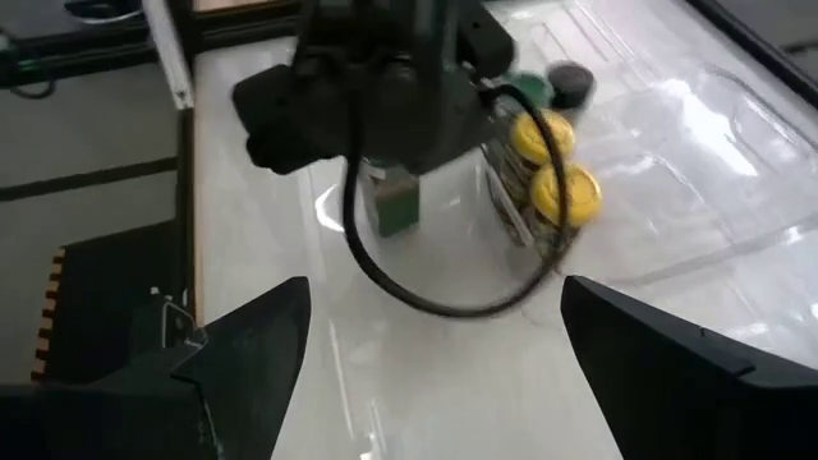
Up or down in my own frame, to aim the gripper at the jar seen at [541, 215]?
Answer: Down
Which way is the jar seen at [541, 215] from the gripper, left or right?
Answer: Right
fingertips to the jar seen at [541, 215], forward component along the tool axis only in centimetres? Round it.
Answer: 20 cm
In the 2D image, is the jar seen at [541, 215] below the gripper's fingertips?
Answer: No
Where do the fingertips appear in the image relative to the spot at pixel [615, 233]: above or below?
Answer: Below
